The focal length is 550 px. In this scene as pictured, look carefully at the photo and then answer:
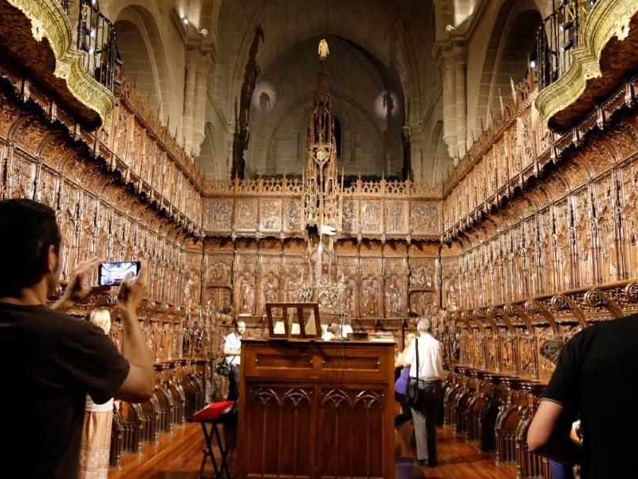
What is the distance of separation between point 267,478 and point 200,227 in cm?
1159

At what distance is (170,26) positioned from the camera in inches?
584

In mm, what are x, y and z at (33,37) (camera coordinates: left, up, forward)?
(2967, 2104, 5678)

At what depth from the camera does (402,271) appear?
1630 centimetres

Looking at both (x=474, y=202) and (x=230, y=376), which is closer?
(x=230, y=376)

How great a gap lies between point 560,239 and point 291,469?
634 cm

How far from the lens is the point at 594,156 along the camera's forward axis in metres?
7.86

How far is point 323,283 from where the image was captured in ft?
49.5

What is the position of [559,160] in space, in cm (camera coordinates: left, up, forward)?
(-368, 122, 855)

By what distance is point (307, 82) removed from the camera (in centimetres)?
3018

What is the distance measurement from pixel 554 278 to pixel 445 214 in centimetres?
696

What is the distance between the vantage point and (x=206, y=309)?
12138 millimetres

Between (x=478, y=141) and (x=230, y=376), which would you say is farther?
(x=478, y=141)

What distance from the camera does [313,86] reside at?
30.3m

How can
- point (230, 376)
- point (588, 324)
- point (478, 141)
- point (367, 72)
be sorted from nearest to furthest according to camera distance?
point (588, 324)
point (230, 376)
point (478, 141)
point (367, 72)

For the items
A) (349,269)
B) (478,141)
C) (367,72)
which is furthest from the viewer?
(367,72)

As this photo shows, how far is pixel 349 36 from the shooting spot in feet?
84.7

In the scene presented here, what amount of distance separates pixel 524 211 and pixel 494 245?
6.40 feet

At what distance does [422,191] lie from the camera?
16518 millimetres

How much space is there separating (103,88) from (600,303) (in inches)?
262

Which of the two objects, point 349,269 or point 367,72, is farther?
point 367,72

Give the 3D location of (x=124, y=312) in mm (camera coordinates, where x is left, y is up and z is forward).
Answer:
(639, -240, 1803)

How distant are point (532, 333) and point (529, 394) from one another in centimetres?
158
